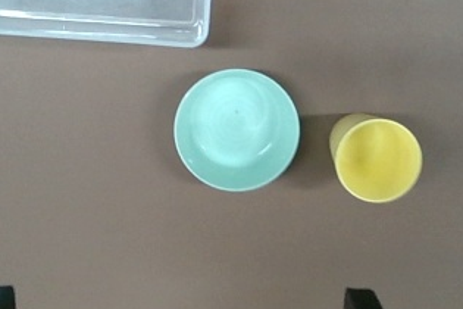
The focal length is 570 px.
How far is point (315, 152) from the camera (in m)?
0.59
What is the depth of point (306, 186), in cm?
60.1
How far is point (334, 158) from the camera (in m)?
0.54
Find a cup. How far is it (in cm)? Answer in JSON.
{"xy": [375, 158], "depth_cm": 57.2}
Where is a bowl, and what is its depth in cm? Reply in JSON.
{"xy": [237, 130], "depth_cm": 59.1}
